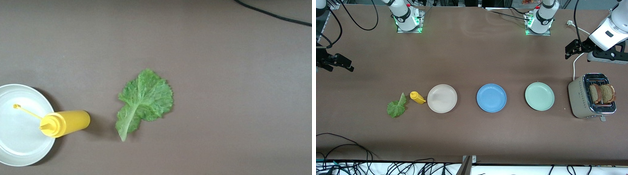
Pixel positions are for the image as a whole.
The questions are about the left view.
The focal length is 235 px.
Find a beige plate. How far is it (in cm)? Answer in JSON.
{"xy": [14, 125], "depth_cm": 57.5}
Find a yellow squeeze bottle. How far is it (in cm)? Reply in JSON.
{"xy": [67, 123], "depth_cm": 44.9}
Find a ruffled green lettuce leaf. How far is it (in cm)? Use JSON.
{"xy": [144, 103], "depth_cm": 54.4}
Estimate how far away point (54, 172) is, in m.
0.586
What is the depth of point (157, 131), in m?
0.569
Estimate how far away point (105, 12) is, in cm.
55.4
